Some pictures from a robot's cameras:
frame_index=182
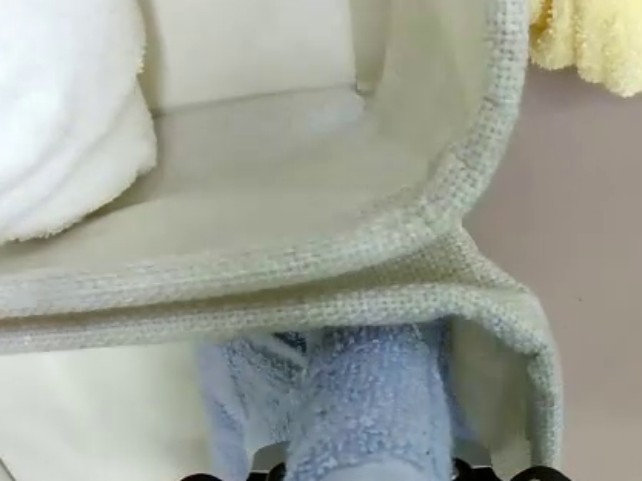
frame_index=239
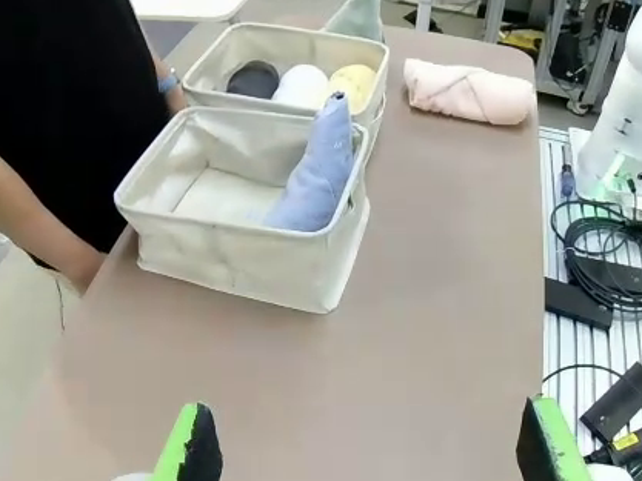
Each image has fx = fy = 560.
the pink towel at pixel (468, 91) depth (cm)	92.6
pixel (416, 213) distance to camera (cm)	80.4
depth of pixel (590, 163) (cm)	106.2
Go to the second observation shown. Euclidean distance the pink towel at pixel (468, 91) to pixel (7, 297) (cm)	169.9
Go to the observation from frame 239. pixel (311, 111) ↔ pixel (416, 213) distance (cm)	21.3
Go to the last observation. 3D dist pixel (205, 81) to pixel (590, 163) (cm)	77.8
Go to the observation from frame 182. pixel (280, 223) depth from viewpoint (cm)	10.7
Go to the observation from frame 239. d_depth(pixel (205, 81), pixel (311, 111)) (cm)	11.8
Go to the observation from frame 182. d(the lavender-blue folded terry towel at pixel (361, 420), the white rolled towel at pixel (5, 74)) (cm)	12.5
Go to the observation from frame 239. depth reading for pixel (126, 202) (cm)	67.9
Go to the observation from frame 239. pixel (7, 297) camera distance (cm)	178.7
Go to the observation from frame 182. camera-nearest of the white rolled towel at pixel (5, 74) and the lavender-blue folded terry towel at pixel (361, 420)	lavender-blue folded terry towel
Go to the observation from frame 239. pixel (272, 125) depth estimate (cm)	75.7
